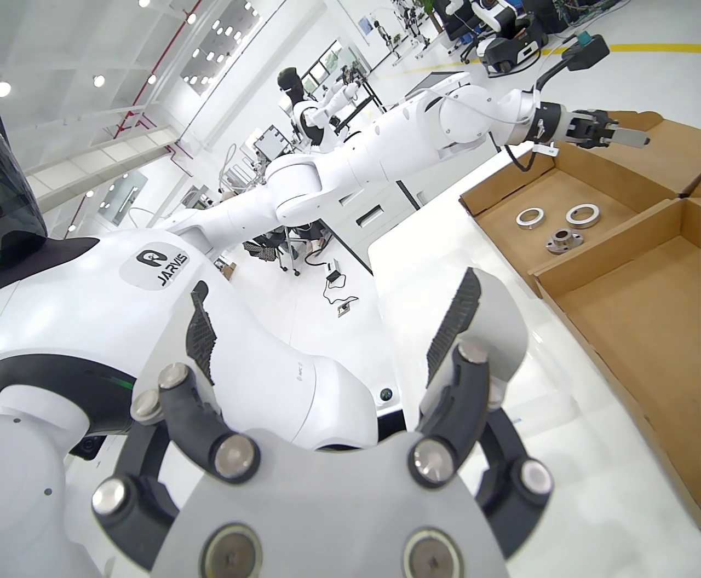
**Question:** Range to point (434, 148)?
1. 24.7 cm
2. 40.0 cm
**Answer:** 2

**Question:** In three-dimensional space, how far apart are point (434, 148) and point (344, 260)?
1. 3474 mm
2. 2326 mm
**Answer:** 2

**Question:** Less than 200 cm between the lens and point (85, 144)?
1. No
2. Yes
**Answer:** 1

